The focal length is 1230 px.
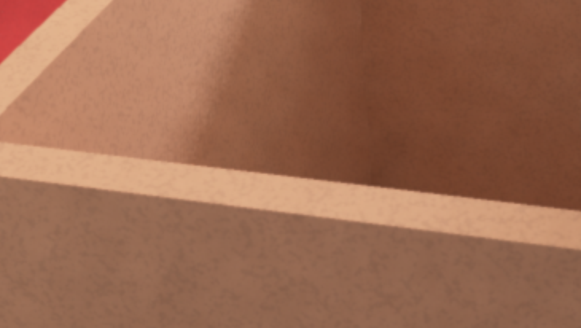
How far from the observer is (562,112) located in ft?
1.776

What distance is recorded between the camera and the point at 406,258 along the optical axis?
0.781ft

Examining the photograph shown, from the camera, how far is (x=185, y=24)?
37.2cm

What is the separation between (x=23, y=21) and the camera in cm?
256.6

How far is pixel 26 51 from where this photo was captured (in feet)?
1.006

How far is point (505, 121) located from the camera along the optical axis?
55.4 centimetres

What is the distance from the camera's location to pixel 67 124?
31.2cm

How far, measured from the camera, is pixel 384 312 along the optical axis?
0.814 feet
